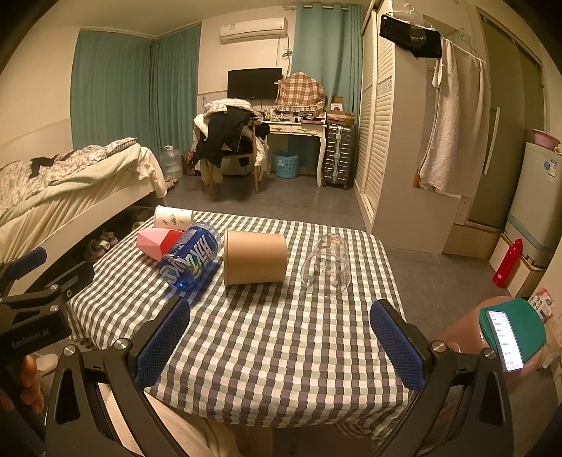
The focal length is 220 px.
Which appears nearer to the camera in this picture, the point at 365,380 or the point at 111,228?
the point at 365,380

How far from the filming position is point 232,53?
83.85 inches

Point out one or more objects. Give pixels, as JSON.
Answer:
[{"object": "clear glass", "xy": [327, 265]}, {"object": "phone", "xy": [506, 339]}]

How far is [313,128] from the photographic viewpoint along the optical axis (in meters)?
2.108

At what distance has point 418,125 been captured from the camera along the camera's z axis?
0.937 metres

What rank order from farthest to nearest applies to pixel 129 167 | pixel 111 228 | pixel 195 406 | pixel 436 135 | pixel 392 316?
pixel 111 228 → pixel 129 167 → pixel 436 135 → pixel 195 406 → pixel 392 316

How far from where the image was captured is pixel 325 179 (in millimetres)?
2393

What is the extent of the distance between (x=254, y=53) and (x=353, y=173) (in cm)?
209.1

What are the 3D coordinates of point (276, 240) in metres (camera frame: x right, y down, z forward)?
(-0.007, 0.007, 0.308)

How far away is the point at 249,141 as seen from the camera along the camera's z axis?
183.9cm

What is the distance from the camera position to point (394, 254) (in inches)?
52.27

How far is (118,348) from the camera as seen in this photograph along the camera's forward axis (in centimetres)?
5.7

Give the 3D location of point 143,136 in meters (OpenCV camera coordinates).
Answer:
(-2.307, -1.677, 2.815)

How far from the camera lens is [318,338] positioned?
0.251 m

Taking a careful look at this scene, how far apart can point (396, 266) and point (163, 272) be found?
1306 millimetres

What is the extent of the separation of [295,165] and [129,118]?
107.30 inches

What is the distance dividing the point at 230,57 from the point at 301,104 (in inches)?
51.80

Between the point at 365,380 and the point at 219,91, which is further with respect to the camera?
the point at 219,91
